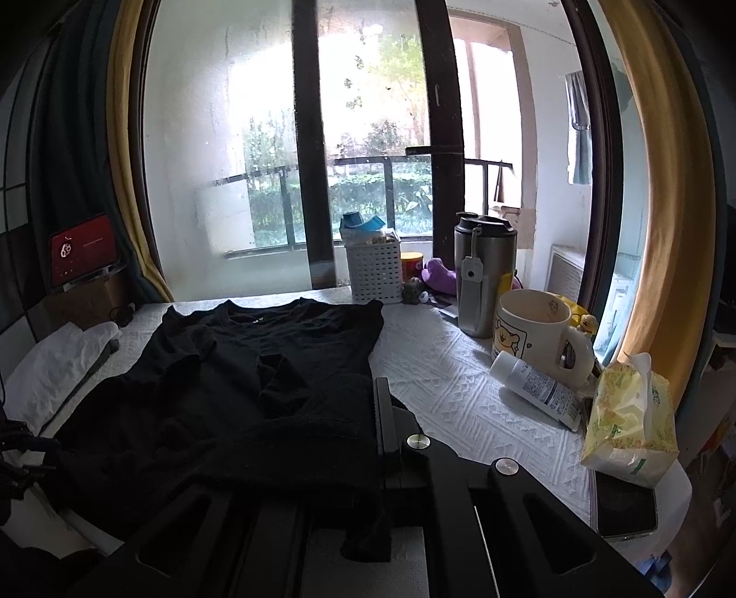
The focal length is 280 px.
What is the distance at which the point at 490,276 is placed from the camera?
33.9 cm

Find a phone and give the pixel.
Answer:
(626, 511)

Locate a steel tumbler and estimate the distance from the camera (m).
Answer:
[483,276], 0.340 m

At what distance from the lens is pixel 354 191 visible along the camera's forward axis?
614mm

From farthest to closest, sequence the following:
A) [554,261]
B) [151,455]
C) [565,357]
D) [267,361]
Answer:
[554,261], [267,361], [565,357], [151,455]

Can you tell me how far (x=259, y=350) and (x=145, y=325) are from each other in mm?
378

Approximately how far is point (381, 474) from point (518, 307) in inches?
13.09

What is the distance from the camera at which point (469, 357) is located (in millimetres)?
357

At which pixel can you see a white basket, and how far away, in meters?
(375, 272), 0.503 meters

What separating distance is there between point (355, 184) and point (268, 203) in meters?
0.21

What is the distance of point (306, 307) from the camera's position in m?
0.51

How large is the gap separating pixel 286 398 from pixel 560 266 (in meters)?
2.27

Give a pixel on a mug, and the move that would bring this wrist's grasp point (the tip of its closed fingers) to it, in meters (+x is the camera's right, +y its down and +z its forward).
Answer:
(534, 331), offset (0.181, -0.019, 0.138)

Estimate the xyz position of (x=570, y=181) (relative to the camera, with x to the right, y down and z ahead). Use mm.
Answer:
(1266, -832, 1264)

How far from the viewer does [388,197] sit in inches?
24.50

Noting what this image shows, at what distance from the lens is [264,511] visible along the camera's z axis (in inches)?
1.95

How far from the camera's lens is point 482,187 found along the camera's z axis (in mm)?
1924

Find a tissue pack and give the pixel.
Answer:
[630,419]

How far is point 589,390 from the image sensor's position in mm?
234

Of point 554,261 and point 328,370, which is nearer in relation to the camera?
point 328,370

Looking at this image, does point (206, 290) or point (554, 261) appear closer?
point (206, 290)

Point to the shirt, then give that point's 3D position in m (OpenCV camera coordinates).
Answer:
[239, 377], at (-0.165, 0.082, 0.341)

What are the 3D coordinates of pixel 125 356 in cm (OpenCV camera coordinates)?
(-47.5, 8.0, 40.7)
